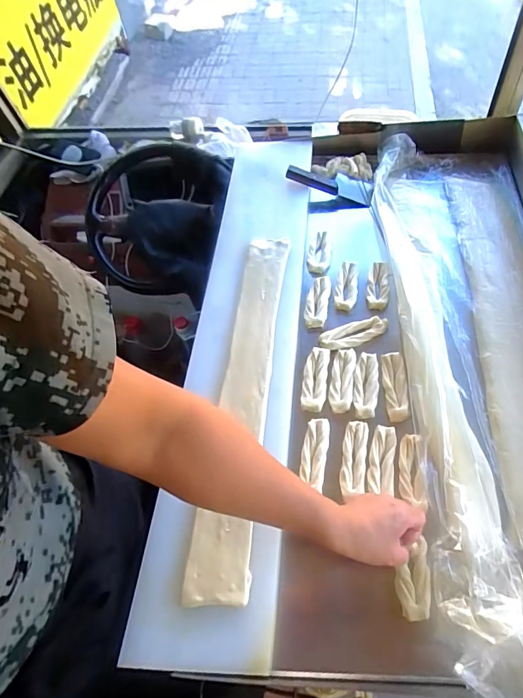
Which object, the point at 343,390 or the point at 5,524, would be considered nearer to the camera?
the point at 5,524

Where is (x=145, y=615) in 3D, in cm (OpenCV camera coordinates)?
(-13.6, 32.5, 53.1)

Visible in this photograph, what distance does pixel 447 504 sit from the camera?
1.667ft

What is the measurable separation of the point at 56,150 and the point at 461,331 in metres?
1.388

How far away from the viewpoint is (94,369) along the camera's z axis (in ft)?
0.947

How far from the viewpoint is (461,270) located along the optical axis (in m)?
0.720

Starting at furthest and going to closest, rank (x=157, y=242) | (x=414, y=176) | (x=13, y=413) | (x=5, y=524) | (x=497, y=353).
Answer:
(x=157, y=242) > (x=414, y=176) > (x=497, y=353) > (x=5, y=524) > (x=13, y=413)

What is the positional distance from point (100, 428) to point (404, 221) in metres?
0.702

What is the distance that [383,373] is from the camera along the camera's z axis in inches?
25.09

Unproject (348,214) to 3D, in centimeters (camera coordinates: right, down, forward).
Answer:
(20.4, -30.8, 90.1)

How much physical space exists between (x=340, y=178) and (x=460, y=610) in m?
0.828

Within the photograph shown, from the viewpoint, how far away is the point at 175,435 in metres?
0.367

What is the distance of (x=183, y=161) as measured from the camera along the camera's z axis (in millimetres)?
1062

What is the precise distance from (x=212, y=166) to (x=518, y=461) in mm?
904

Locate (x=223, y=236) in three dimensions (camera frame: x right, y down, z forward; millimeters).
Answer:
(-68, -228, 833)

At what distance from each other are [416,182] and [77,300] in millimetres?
833

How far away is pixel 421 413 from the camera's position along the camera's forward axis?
574mm

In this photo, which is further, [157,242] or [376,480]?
[157,242]

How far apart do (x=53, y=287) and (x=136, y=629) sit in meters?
0.457

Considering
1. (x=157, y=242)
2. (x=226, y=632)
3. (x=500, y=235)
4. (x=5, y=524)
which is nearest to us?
(x=5, y=524)

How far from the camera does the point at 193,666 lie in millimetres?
493

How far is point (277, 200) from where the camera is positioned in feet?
2.937
